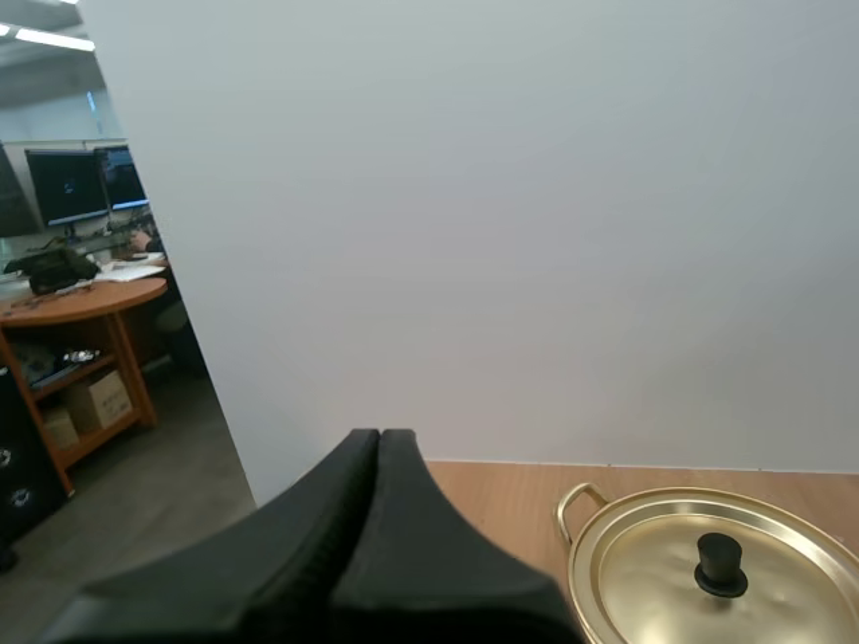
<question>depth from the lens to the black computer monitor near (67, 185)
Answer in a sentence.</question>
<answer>The camera is 274.3 cm from the black computer monitor near (67, 185).</answer>
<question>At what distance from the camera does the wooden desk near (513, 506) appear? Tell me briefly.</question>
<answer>Looks like 50.0 cm.</answer>
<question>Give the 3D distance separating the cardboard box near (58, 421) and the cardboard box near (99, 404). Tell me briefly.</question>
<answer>Roughly 17.1 cm in a straight line.</answer>
